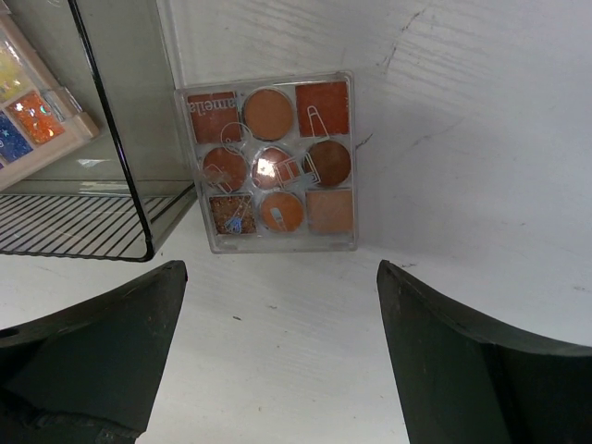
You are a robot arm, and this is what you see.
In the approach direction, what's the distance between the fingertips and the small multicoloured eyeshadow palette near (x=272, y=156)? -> 3.3 centimeters
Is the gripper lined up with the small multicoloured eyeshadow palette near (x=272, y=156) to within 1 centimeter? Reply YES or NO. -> NO
